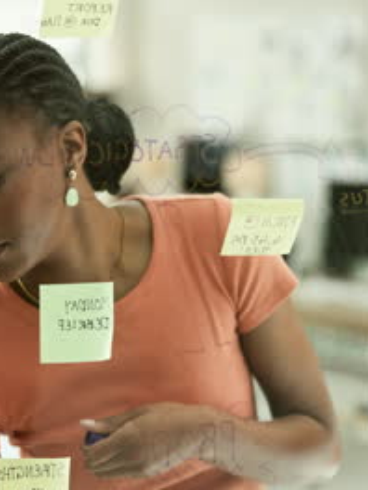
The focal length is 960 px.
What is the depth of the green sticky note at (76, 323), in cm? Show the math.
Edges: (76, 283), (76, 363)
True size: about 9.9 cm
Apparent size = 363 - 283 = 80 px
Distance from the camera = focal length * true size / apparent size = 960 * 9.9 / 80 = 118.8 cm
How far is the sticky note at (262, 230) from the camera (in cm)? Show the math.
Edges: (227, 227), (300, 227)
True size: about 9.6 cm
Apparent size = 300 - 227 = 73 px
Distance from the camera = focal length * true size / apparent size = 960 * 9.6 / 73 = 126.2 cm
